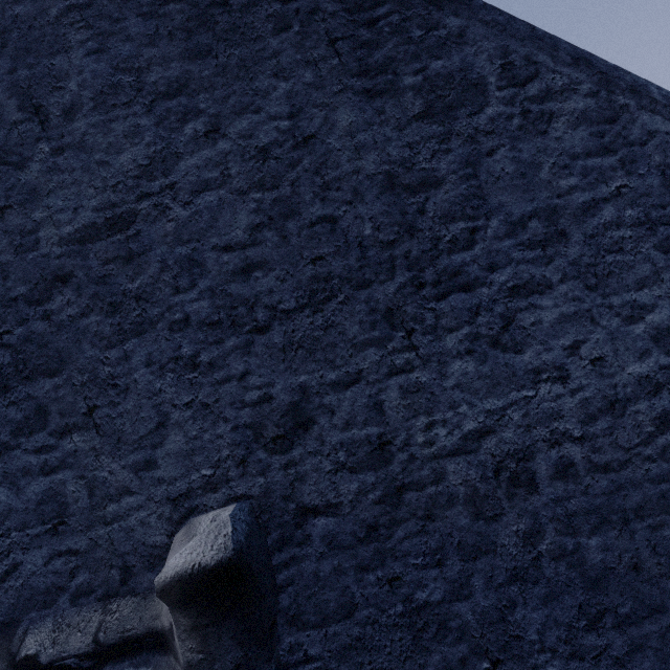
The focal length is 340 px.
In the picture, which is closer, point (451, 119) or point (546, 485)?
point (546, 485)

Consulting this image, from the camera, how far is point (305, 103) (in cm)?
209

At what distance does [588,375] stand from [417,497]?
122 centimetres

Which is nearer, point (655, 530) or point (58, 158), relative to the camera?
point (655, 530)

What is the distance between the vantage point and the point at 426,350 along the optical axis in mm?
1962

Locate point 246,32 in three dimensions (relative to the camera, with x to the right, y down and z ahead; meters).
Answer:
(-0.56, -1.92, 2.13)

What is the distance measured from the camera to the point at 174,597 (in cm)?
148

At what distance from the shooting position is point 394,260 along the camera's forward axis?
2.01m

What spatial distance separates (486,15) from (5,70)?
3.09m

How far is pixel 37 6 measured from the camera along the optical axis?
215 cm

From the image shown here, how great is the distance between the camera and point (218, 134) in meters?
2.07

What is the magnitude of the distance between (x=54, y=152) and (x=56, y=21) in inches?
34.6

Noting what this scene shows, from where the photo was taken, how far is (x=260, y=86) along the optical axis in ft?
6.89

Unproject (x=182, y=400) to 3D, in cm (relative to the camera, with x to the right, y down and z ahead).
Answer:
(-88, 38, 194)

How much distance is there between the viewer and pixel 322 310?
1.98m

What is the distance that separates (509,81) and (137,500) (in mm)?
3367

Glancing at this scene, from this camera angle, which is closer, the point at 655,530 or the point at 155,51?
the point at 655,530

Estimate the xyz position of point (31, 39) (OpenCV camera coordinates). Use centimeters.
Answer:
(-193, -188, 213)

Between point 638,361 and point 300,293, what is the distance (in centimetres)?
201

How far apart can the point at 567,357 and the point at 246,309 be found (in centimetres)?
191

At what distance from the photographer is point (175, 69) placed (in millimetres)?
2111
